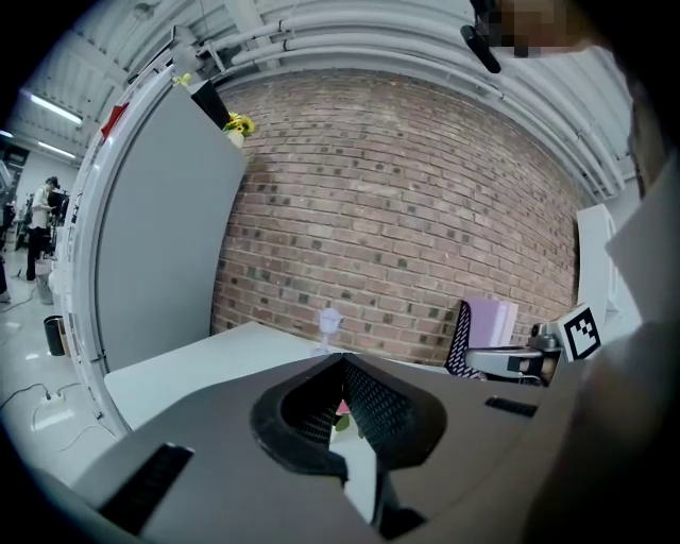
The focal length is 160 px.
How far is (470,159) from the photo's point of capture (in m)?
0.609

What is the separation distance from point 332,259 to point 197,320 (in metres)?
0.656

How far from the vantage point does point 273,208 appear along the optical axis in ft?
2.261

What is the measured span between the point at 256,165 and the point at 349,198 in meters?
0.548

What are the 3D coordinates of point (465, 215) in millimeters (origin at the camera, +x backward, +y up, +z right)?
(-610, 263, 585)

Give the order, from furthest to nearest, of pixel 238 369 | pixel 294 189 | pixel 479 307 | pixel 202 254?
pixel 294 189
pixel 202 254
pixel 479 307
pixel 238 369

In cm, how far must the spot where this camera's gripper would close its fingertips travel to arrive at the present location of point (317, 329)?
58.9

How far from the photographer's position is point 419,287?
0.624m

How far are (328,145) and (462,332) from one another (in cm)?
104.7

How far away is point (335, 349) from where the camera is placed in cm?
62.4

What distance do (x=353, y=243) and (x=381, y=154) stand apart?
466mm

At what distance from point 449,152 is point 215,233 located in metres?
1.201

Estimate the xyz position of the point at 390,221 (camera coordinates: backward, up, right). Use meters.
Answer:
(-0.641, 0.212, 0.213)

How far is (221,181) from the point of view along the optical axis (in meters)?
0.529

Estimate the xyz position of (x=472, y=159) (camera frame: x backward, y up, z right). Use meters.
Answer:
(-0.608, 0.602, 0.711)

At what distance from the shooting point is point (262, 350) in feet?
1.584

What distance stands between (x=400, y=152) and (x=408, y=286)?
638mm

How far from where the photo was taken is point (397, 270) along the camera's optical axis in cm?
63.4

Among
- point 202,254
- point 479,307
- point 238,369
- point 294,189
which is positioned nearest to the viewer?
point 238,369

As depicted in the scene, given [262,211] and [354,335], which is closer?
[354,335]

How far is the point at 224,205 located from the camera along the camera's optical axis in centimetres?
59.2

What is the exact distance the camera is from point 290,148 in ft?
2.276

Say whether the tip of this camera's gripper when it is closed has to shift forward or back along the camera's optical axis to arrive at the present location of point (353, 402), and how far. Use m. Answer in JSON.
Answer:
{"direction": "back", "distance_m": 0.023}

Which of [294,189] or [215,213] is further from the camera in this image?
[294,189]

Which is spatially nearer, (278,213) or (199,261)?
(199,261)

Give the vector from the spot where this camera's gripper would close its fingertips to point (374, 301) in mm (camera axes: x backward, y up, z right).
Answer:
(-529, -68, 133)

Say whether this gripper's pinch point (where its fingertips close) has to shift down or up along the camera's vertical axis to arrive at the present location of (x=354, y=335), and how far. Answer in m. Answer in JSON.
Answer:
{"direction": "down", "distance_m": 0.213}
